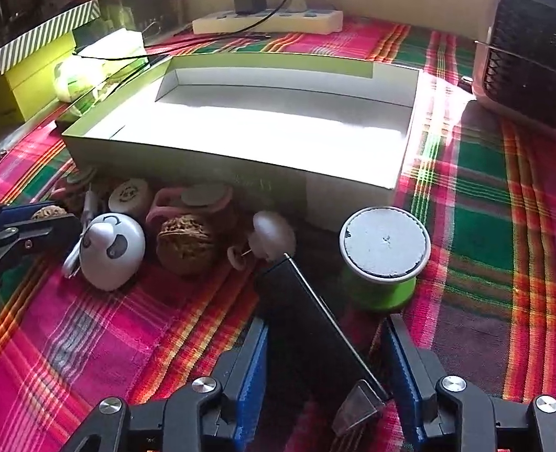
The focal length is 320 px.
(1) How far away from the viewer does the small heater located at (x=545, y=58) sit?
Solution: 15.6 centimeters.
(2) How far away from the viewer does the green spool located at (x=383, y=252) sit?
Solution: 11.0 centimeters.
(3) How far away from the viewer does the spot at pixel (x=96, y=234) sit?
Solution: 14.7 centimeters.
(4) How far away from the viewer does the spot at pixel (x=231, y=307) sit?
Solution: 13.8 centimeters.
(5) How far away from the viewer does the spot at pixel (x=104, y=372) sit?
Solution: 12.2 centimeters.
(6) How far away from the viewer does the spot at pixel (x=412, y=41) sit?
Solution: 37.5 centimeters.
